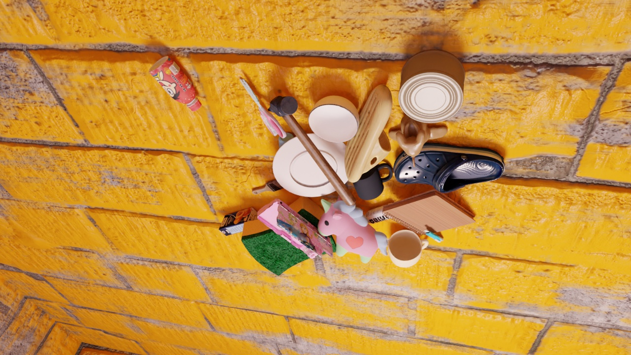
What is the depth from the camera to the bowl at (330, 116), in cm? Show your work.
Edges: (308, 119), (358, 119)
Real size parallel to the image plane ≈ 11.4 cm
Apparent size = 358 - 308 = 50 px
Focal length ≈ 450 px
Distance = focal length * real size / apparent size = 450 * 11.4 / 50 = 102.6 cm
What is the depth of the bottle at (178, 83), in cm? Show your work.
Edges: (156, 61), (198, 109)
Real size parallel to the image plane ≈ 15.0 cm
Apparent size = sqrt((198 - 156)^2 + (109 - 61)^2) = 64 px
Distance = focal length * real size / apparent size = 450 * 15.0 / 64 = 105.5 cm
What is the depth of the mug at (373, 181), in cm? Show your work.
Edges: (356, 193), (392, 169)
Real size parallel to the image plane ≈ 10.9 cm
Apparent size = sqrt((392 - 356)^2 + (193 - 169)^2) = 43 px
Distance = focal length * real size / apparent size = 450 * 10.9 / 43 = 114.1 cm
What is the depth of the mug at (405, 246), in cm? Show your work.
Edges: (414, 232), (395, 264)
Real size parallel to the image plane ≈ 11.1 cm
Apparent size = sqrt((414 - 395)^2 + (264 - 232)^2) = 37 px
Distance = focal length * real size / apparent size = 450 * 11.1 / 37 = 135.0 cm
